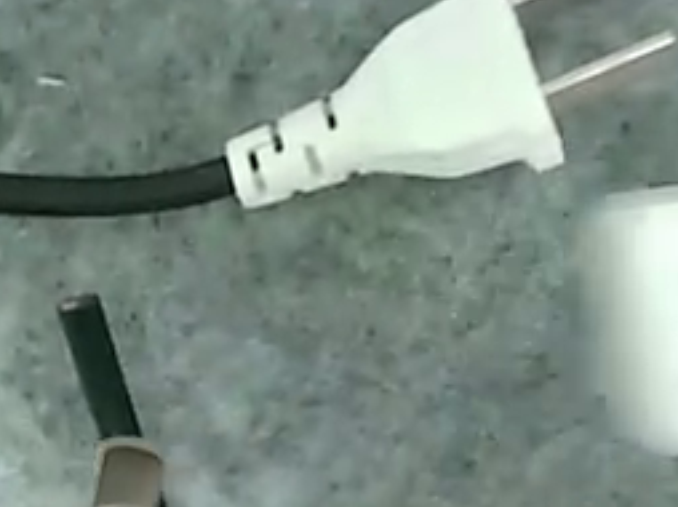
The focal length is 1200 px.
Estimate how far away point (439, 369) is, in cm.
16.2
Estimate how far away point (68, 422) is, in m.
0.17
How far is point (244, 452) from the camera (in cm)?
16.7
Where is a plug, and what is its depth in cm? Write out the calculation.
Location: (449, 100)
Edge pixels: (437, 4), (460, 176)
Size in the image = sqrt((460 - 437)**2 + (176 - 4)**2) = 174 px
Physical size ~ 2.0 cm
Depth = focal length * physical size / size in the image = 1200 * 2.0 / 174 = 13.8 cm
